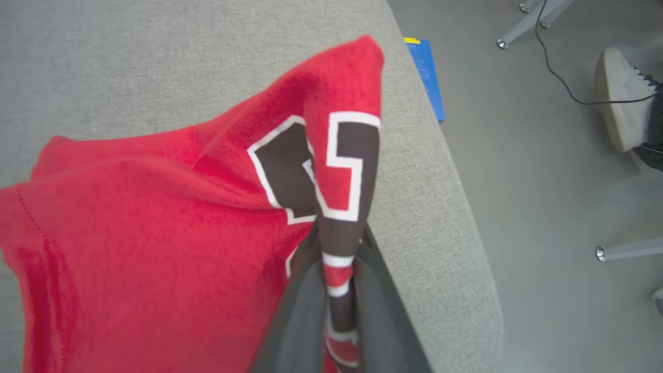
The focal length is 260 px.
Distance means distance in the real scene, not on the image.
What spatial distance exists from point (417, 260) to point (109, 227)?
0.195m

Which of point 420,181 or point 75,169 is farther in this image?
point 420,181

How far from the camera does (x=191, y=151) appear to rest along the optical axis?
16.1 centimetres

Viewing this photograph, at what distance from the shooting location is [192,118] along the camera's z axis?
0.177m

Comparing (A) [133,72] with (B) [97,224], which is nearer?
(B) [97,224]

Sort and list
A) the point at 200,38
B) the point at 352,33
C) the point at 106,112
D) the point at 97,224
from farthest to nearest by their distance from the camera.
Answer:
the point at 352,33 > the point at 200,38 > the point at 106,112 > the point at 97,224

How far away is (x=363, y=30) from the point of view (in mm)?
235

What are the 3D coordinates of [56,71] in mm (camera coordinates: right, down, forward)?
(-192, -80, 166)

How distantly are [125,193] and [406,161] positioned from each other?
0.189 metres

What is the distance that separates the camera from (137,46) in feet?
0.600

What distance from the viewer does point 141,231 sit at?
143mm

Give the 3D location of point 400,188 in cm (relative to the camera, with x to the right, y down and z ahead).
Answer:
(5.3, 0.3, 19.6)

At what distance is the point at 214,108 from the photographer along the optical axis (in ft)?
0.599

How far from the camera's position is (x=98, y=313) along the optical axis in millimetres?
132

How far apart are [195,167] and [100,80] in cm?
10.2

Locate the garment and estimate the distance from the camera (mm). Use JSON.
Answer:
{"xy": [155, 217], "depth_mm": 146}

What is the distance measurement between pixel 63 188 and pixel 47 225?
2.2 cm

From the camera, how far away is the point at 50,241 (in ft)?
0.430
